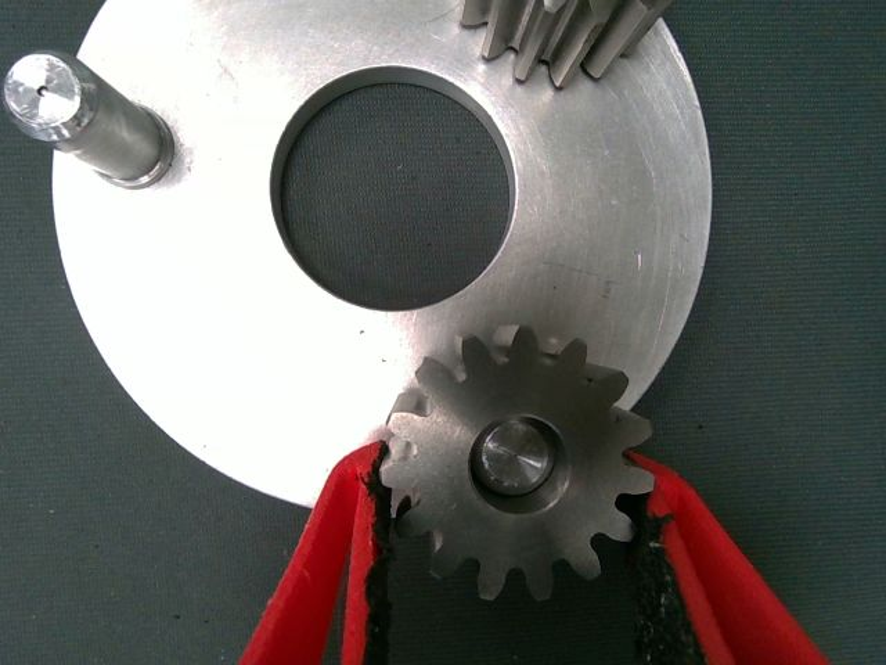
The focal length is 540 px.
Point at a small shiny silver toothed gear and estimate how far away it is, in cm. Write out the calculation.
Position in the image: (508, 463)
Endpoints: (406, 511), (631, 414)
Span in the image = √((631 − 406)² + (511 − 414)²) = 245 px
Physical span ≈ 3.7 cm
Depth = focal length × physical span / span in the image = 540 × 3.7 / 245 = 8.2 cm
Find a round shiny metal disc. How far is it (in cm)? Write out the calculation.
Position in the image: (269, 374)
Endpoints: (62, 252), (705, 252)
Span in the image = 705 − 62 = 643 px
Physical span ≈ 13.0 cm
Depth = focal length × physical span / span in the image = 540 × 13.0 / 643 = 10.9 cm
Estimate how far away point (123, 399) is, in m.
0.110
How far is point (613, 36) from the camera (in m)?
0.093
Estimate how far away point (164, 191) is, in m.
0.104
